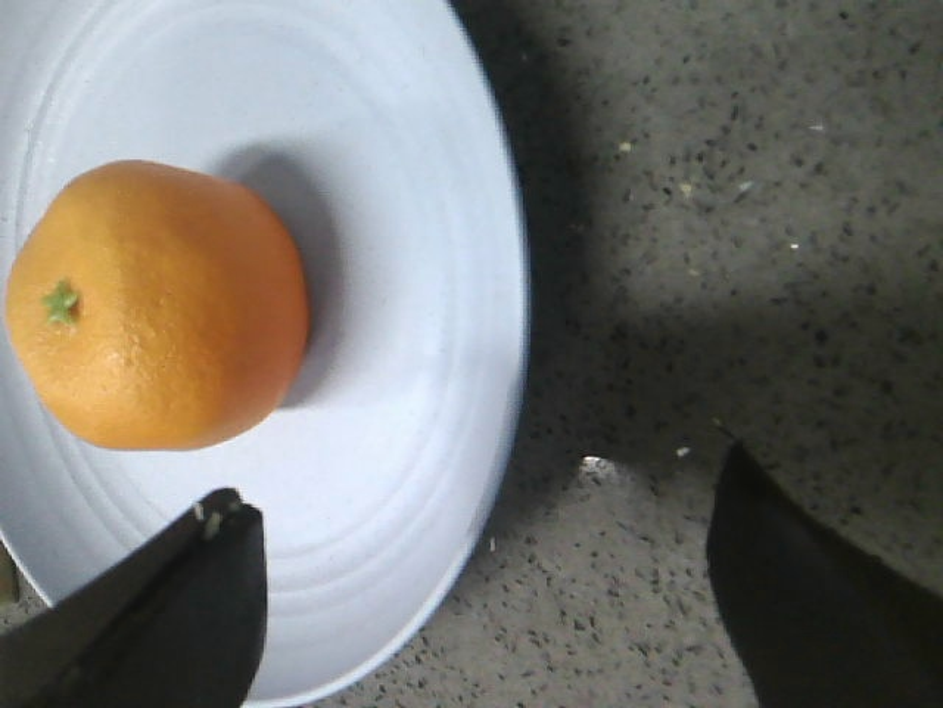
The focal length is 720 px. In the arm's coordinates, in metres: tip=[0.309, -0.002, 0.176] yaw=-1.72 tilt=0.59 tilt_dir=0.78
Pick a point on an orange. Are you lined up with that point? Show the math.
Orange: at (158, 303)
Going straight down, the gripper lands at: (606, 466)
Error right in the image ~ -0.079 m
Error up in the image ~ 0.041 m
Image right, in the arm's axes = (cos(yaw), sin(yaw)) = (cos(-1.72), sin(-1.72)) = (-0.149, -0.989)
Image up, in the arm's axes = (-sin(yaw), cos(yaw)) = (0.989, -0.149)
Move = error right * image right + error up * image up = -0.079 * (-0.149, -0.989) + 0.041 * (0.989, -0.149) = (0.052, 0.072) m
New position = tip + move = (0.309, -0.002) + (0.052, 0.072) = (0.361, 0.070) m
Distance to move = sqrt(0.052**2 + 0.072**2) = 0.089 m
Lined up (within 0.02 m)? 0.089 >= 0.02, so no
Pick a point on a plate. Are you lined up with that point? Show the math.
Plate: at (348, 109)
Going straight down, the gripper lands at: (606, 466)
Error right in the image ~ -0.065 m
Error up in the image ~ 0.091 m
Image right, in the arm's axes = (cos(yaw), sin(yaw)) = (cos(-1.72), sin(-1.72)) = (-0.149, -0.989)
Image up, in the arm's axes = (-sin(yaw), cos(yaw)) = (0.989, -0.149)
Move = error right * image right + error up * image up = -0.065 * (-0.149, -0.989) + 0.091 * (0.989, -0.149) = (0.100, 0.051) m
New position = tip + move = (0.309, -0.002) + (0.100, 0.051) = (0.409, 0.049) m
Distance to move = sqrt(0.100**2 + 0.051**2) = 0.112 m
Lined up (within 0.02 m)? 0.112 >= 0.02, so no
